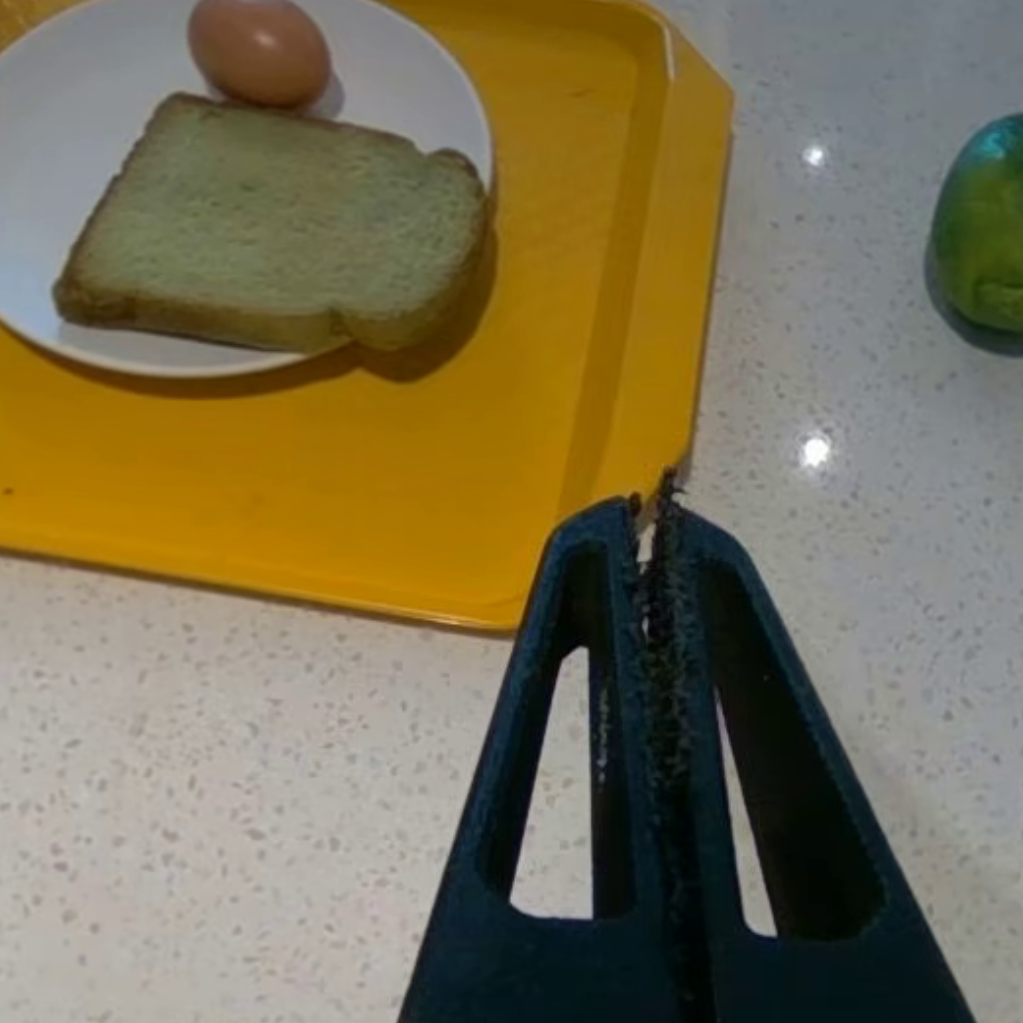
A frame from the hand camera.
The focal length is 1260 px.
**Question:** Does the white plate at (x=46, y=126) appear somewhere other than left of the photo's centre?
**Answer:** no

**Question:** In standard image coordinates, where y grows downward, which of the bread at (x=281, y=234) or the egg at (x=254, y=38) has the smaller y value?
**Answer:** the egg

**Question:** If this picture were rotated 90 degrees clockwise, which of the egg at (x=254, y=38) or the bread at (x=281, y=234) would be further left?
**Answer:** the bread

**Question:** Would placing the bread at (x=281, y=234) require more free space than placing the egg at (x=254, y=38)?
**Answer:** yes

